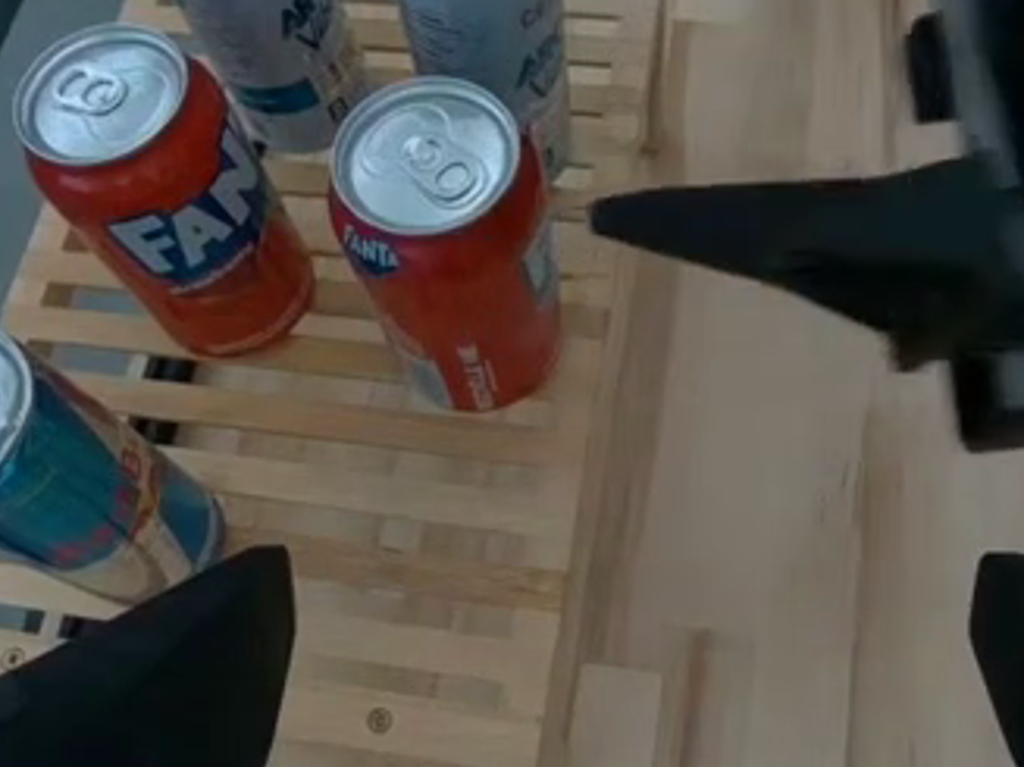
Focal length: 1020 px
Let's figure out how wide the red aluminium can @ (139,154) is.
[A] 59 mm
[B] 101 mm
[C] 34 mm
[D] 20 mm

A

